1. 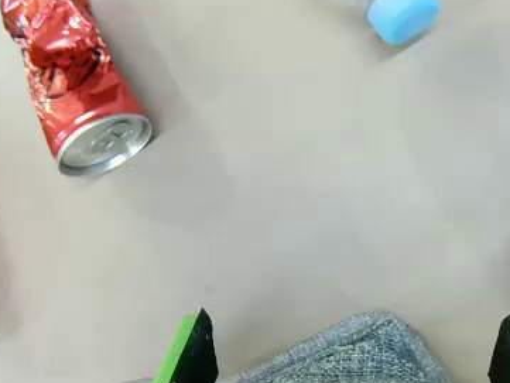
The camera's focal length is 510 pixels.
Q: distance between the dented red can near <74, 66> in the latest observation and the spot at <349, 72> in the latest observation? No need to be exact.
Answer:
14 cm
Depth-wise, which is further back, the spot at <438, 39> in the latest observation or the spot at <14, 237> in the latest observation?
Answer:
the spot at <14, 237> in the latest observation
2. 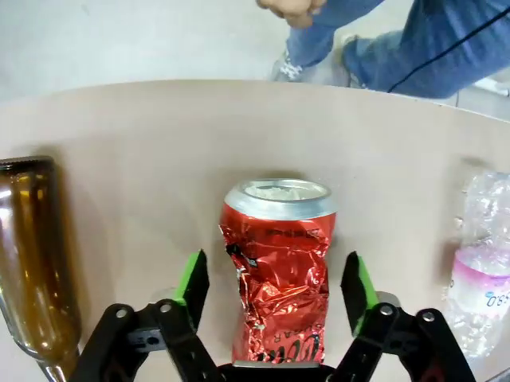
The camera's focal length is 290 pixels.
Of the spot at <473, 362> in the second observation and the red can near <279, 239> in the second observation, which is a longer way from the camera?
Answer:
the spot at <473, 362> in the second observation
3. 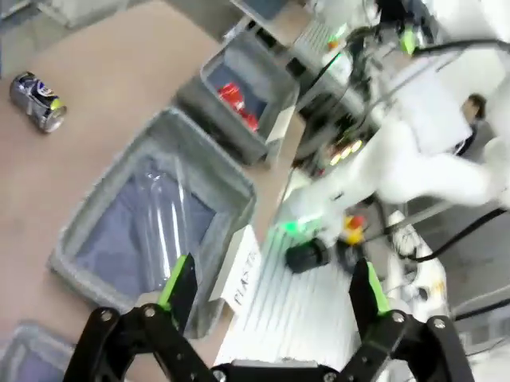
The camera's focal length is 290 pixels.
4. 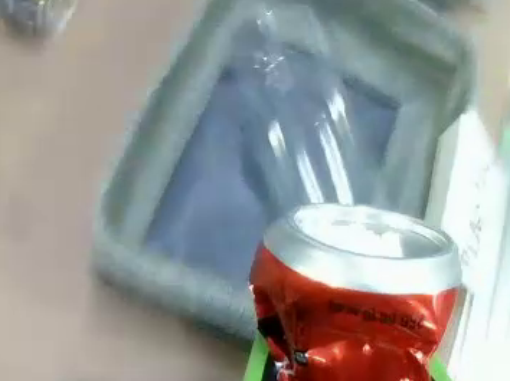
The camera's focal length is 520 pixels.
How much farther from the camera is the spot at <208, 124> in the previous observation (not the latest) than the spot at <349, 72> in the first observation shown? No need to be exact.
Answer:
30 cm
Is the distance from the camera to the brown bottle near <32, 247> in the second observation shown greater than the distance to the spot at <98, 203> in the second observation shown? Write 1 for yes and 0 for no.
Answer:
0
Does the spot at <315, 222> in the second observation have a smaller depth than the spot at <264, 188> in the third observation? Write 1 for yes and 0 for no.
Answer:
1
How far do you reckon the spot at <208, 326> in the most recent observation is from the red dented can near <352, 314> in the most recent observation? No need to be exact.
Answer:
28 cm
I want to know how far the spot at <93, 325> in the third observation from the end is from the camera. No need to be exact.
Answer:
17 cm
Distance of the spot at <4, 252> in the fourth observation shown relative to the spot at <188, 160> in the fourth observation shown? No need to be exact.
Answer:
16 cm
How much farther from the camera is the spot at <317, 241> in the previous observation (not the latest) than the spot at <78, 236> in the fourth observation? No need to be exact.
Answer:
38 cm
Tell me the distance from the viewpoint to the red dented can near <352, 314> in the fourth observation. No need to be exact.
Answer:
12 cm
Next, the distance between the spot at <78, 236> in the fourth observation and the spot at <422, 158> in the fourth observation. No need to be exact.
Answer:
29 cm
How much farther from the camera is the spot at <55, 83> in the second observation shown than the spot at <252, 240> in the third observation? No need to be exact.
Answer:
37 cm
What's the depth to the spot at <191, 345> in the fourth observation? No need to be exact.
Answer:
37 cm
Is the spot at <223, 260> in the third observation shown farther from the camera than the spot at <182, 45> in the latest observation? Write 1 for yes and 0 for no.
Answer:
1
